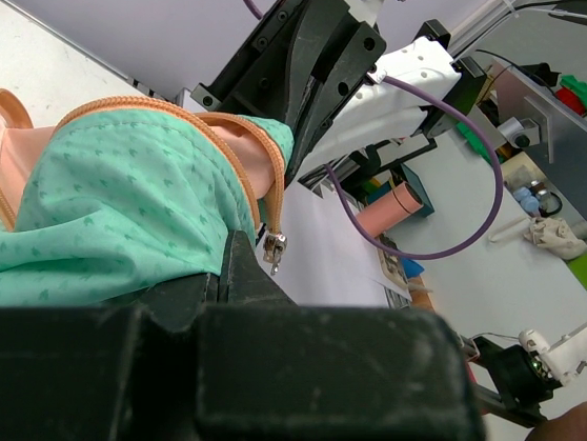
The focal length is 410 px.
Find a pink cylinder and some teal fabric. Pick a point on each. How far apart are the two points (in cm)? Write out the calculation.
Pink cylinder: pixel (389, 209), depth ≈ 87.5 cm
Teal fabric: pixel (132, 203), depth ≈ 10.8 cm
Offset across the image ≈ 34.3 cm
Depth offset = 87.5 - 10.8 = 76.7 cm
Distance = sqrt(offset across the image^2 + depth offset^2) = sqrt(34.3^2 + 76.7^2) = 84.0 cm
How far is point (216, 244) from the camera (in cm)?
12.2
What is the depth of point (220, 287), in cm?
9.4
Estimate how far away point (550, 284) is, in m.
1.913
